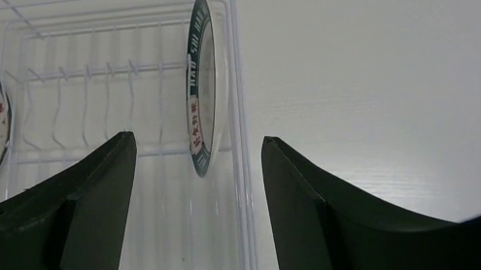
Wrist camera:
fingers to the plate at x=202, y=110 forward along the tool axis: 192 millimeters
